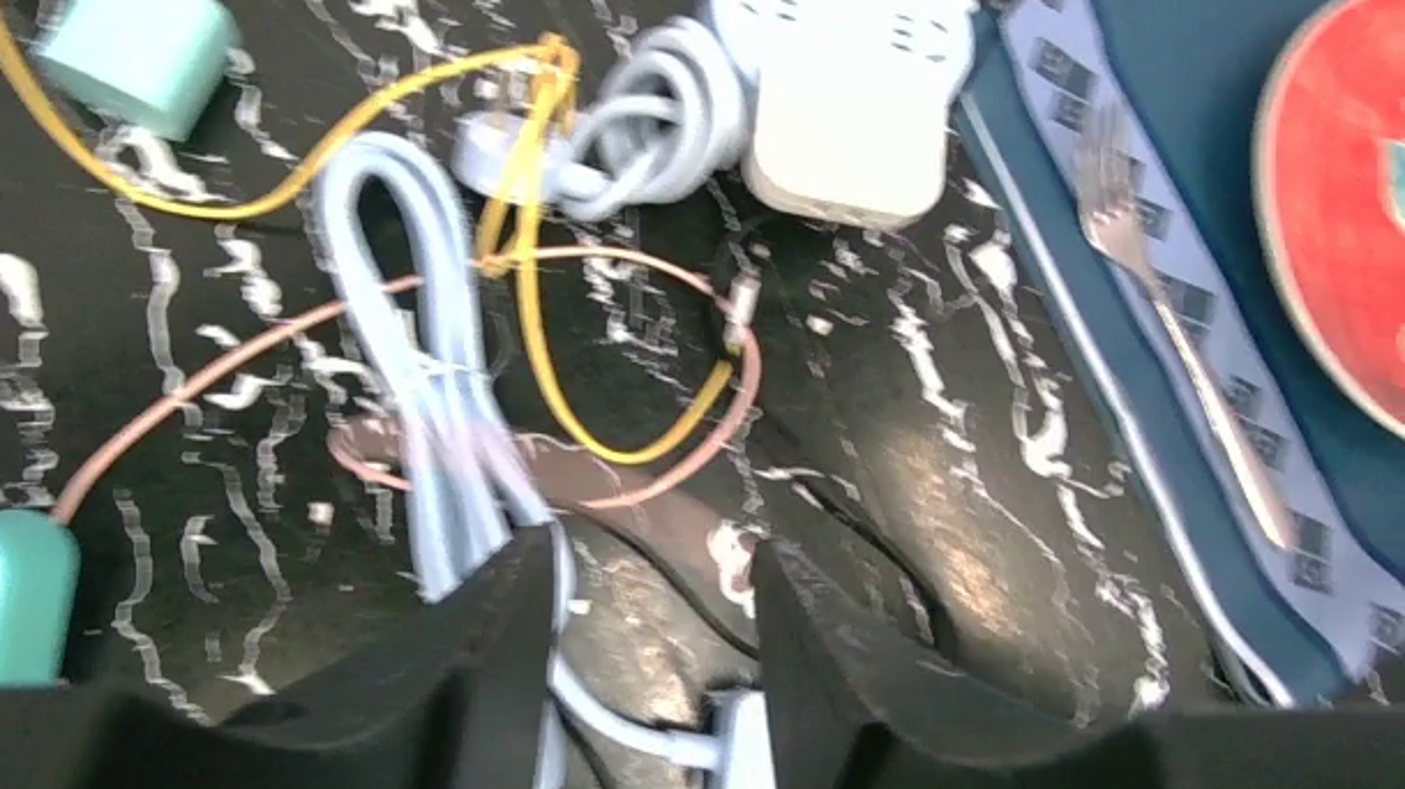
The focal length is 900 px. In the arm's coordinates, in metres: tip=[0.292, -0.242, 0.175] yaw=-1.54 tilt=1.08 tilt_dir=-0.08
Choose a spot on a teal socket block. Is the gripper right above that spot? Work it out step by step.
Teal socket block: at (141, 42)
Going straight down, the gripper lands at: (563, 592)
Offset right in the image ≈ -0.142 m
Offset up in the image ≈ 0.168 m
Image right, in the arm's axes = (cos(yaw), sin(yaw)) = (cos(-1.54), sin(-1.54)) = (0.031, -1.000)
Image up, in the arm's axes = (-sin(yaw), cos(yaw)) = (1.000, 0.031)
Move = offset right × image right + offset up × image up = -0.142 × (0.031, -1.000) + 0.168 × (1.000, 0.031) = (0.164, 0.147) m
Target = tip + move = (0.292, -0.242) + (0.164, 0.147) = (0.456, -0.095) m
Distance to move = √(0.164² + 0.147²) = 0.220 m
Lined up (within 0.02 m)? 0.220 ≥ 0.02, so no
